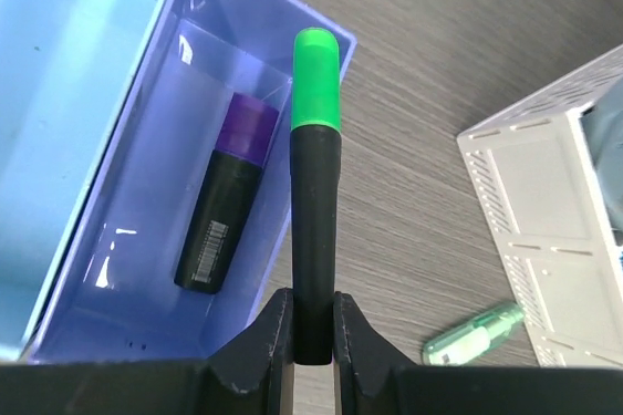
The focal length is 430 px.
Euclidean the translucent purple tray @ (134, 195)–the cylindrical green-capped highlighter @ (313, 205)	13 cm
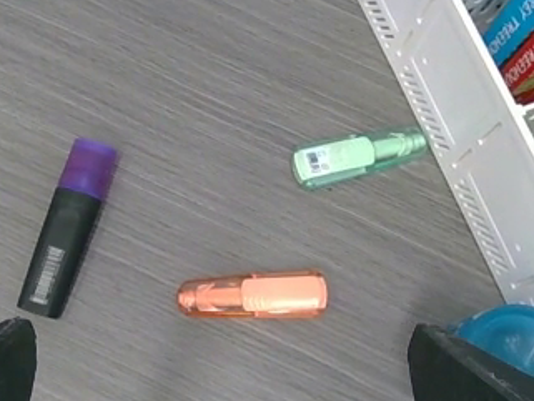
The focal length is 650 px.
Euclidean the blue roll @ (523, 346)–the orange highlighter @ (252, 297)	14 cm
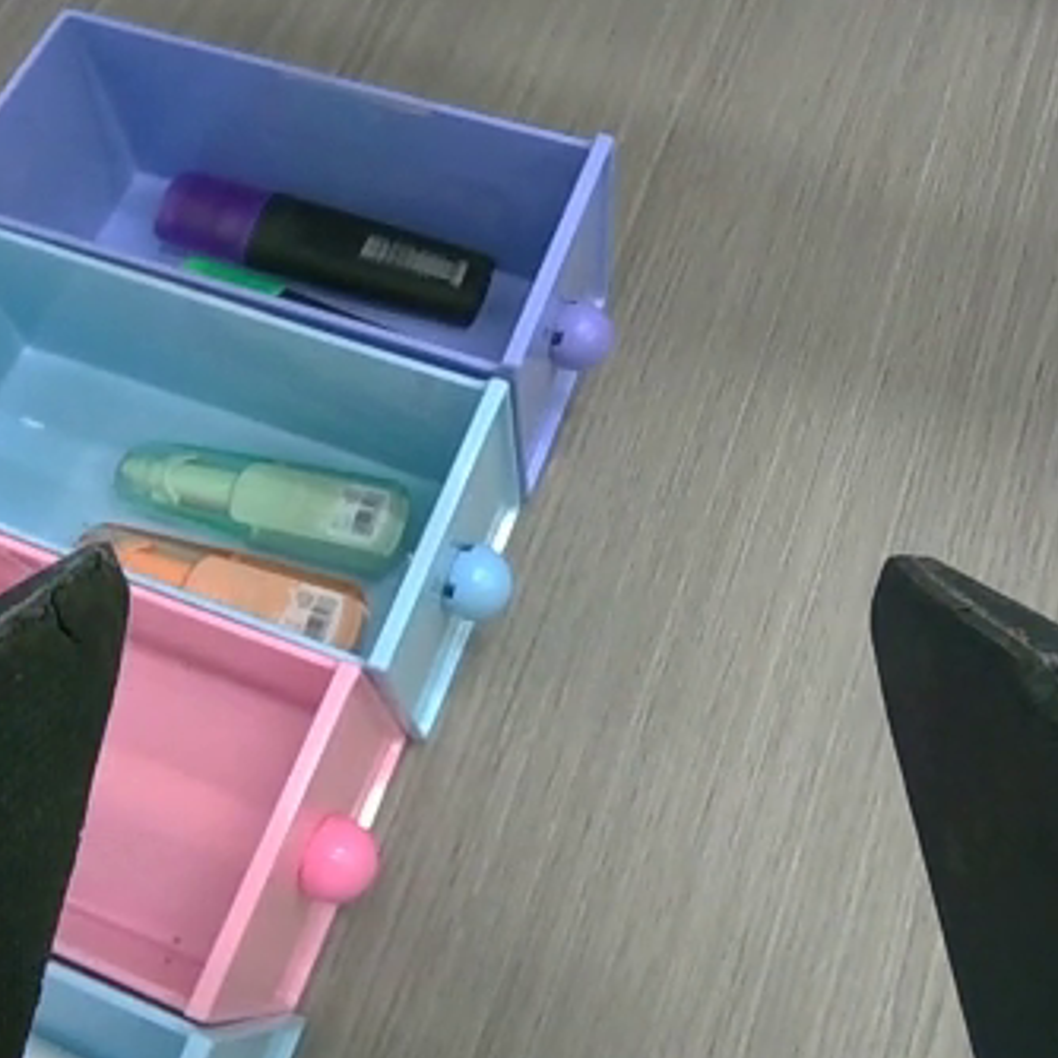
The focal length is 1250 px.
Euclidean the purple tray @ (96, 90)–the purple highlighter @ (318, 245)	8 cm
